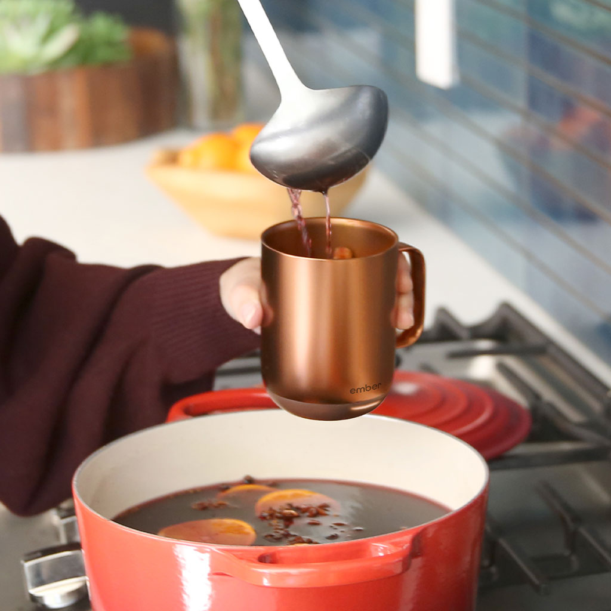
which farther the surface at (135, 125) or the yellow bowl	surface at (135, 125)
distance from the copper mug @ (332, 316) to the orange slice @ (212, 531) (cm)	16
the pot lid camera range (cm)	112
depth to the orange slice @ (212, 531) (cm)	93
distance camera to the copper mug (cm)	87
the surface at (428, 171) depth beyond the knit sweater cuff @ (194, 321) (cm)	63
